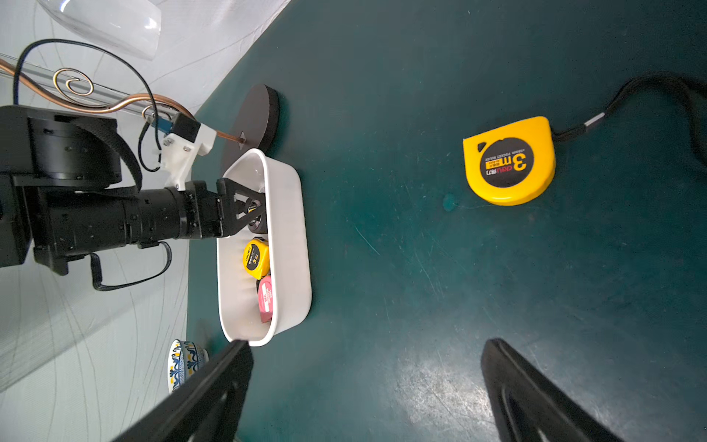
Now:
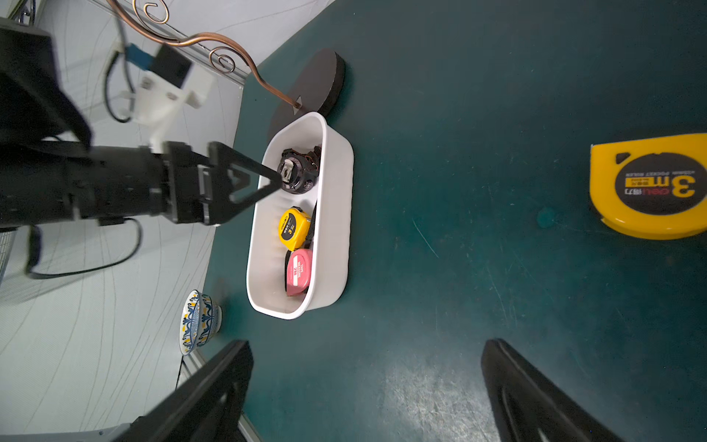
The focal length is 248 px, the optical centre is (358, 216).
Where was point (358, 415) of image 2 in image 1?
[341, 412]
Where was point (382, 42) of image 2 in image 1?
[305, 72]
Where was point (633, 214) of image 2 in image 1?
[494, 189]
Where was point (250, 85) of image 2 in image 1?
hidden
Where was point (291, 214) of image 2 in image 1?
[253, 245]
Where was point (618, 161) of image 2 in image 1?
[479, 150]
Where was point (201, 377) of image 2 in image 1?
on the gripper
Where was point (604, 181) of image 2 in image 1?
[473, 167]
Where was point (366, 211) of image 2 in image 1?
[317, 226]
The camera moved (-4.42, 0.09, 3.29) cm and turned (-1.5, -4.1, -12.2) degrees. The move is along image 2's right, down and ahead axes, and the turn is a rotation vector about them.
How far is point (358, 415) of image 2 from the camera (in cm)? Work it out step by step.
In image 1: (341, 412)
Lens distortion: small, but non-square pixels can throw off triangulation
Estimated depth ≈ 26.8 cm
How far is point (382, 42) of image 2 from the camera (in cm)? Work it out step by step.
In image 1: (305, 72)
Lens distortion: small, but non-square pixels can throw off triangulation
Estimated depth ≈ 37.0 cm
